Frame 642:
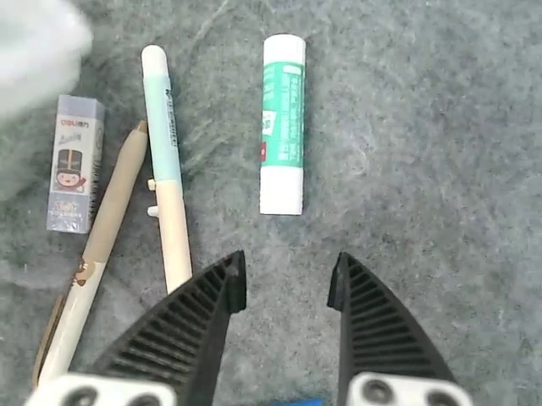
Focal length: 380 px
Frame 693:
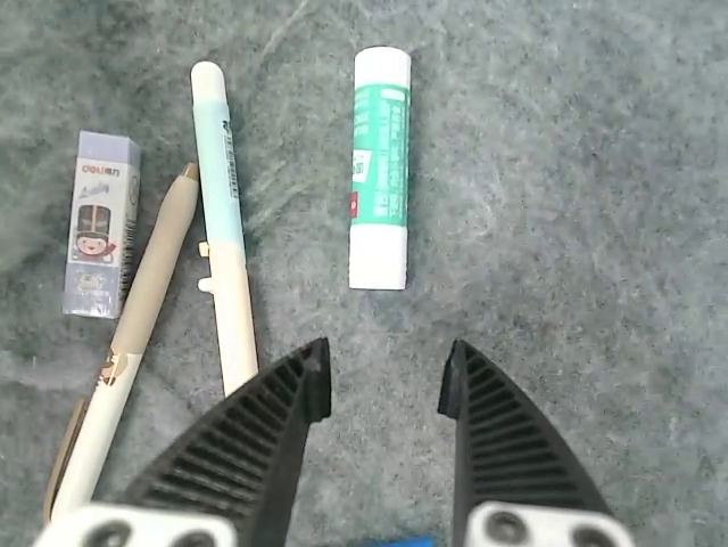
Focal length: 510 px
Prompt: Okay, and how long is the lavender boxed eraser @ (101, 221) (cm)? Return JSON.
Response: {"value_cm": 6.1}

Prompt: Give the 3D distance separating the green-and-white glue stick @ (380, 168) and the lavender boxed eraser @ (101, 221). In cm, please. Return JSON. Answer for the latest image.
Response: {"value_cm": 9.5}

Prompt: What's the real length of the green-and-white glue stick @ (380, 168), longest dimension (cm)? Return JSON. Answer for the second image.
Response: {"value_cm": 8.5}

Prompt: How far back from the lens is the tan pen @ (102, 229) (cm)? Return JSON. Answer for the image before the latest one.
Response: {"value_cm": 17.7}

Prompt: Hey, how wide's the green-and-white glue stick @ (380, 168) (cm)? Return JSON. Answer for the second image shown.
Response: {"value_cm": 1.9}

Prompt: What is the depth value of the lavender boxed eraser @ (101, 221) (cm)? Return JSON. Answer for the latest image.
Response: {"value_cm": 17.1}

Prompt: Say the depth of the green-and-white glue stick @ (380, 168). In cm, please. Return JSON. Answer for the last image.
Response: {"value_cm": 17.7}

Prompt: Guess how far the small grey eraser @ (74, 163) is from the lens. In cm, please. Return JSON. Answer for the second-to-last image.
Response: {"value_cm": 17.1}

